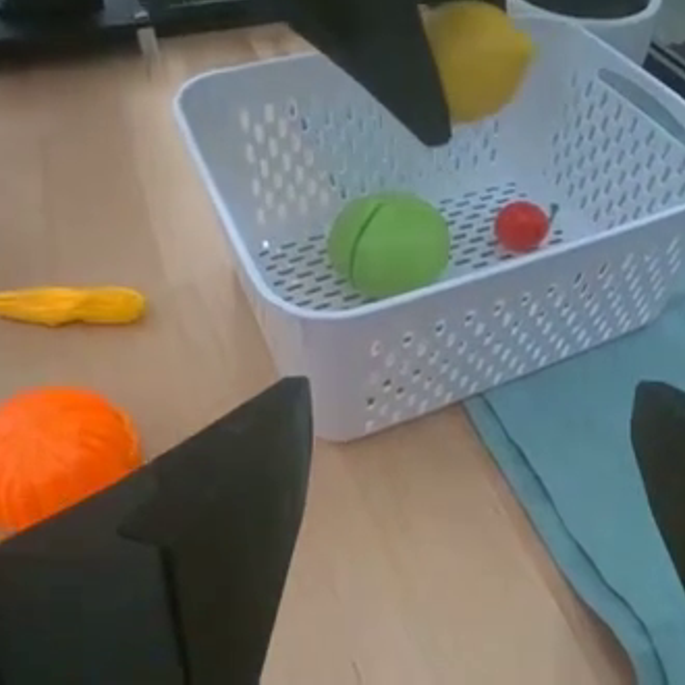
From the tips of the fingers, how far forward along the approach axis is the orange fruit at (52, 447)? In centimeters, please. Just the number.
9.0
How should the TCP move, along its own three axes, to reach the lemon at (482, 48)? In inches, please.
right 0.5, then up 2.2, then forward 6.4
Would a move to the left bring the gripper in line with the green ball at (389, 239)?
Yep.
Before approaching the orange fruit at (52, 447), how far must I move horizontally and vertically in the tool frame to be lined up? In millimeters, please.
left 126, then down 63
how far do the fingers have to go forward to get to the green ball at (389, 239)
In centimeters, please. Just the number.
18.1
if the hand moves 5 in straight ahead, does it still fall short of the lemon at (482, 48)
Yep.
